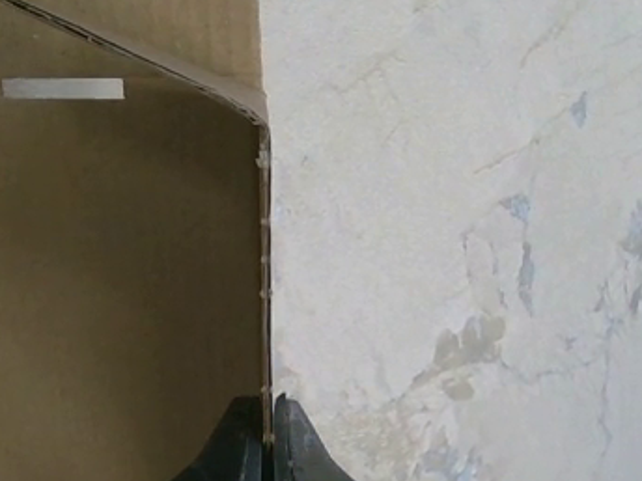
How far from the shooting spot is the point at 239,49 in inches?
5.62

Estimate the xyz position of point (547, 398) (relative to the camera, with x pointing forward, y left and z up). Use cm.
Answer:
(43.2, -13.3, -9.3)

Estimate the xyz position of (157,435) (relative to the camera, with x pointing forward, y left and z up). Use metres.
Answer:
(0.167, 0.038, -0.046)

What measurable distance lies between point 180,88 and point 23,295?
6.9 centimetres

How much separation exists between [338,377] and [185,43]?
190 millimetres

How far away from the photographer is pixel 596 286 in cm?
45.3

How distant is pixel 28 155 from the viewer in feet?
0.55

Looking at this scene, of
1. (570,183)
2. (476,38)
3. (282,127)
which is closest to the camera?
(282,127)

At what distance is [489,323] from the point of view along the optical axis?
379mm

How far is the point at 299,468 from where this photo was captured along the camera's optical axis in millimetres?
98

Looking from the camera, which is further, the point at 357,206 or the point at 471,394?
the point at 471,394

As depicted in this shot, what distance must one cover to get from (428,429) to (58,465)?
21.3cm

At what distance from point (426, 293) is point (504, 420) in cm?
11.2

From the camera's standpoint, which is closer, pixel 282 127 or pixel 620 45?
pixel 282 127

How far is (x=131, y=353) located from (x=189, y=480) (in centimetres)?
7.8

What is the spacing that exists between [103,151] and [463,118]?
0.21 m

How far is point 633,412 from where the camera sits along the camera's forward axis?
522mm

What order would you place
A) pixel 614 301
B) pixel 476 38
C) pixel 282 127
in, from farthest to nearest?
1. pixel 614 301
2. pixel 476 38
3. pixel 282 127

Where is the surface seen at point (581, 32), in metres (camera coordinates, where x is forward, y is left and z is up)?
(0.399, -0.133, 0.106)

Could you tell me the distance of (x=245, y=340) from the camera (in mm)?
151

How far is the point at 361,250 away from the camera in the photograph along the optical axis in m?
0.31

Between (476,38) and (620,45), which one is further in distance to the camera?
(620,45)

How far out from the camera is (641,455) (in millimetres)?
543
